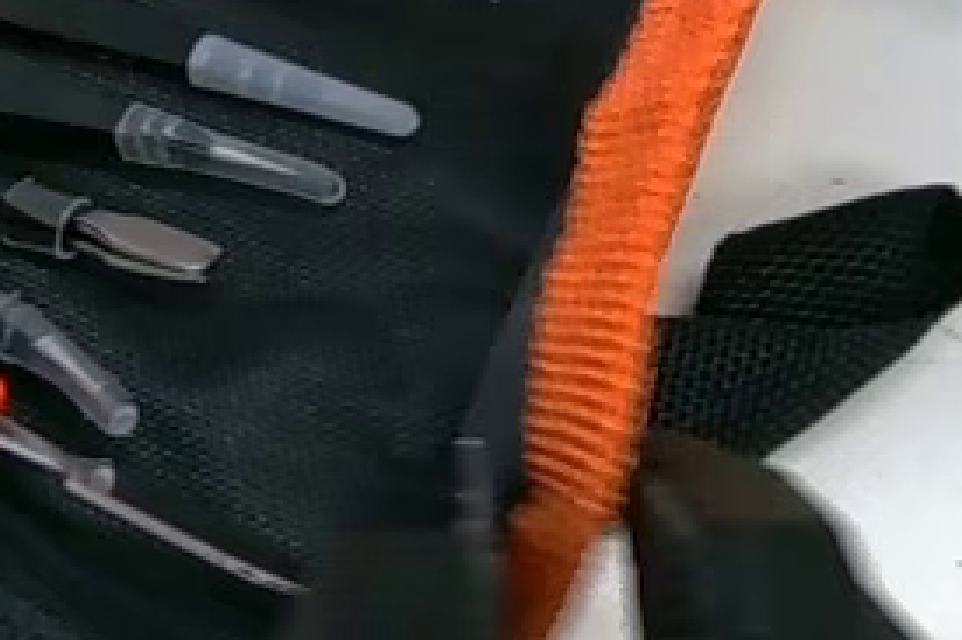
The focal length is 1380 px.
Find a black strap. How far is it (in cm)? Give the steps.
Location: (823, 295)
Opposite edges: (746, 232), (864, 384)
Size in pixels = √((864 − 746)² + (384 − 232)²) = 192 px
Real size ≈ 1.9 cm
Distance = focal length × real size ÷ size in pixels = 1380 × 1.9 ÷ 192 = 13.7 cm
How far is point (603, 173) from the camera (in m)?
0.126
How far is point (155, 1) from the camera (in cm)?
16.1
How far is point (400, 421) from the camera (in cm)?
13.2
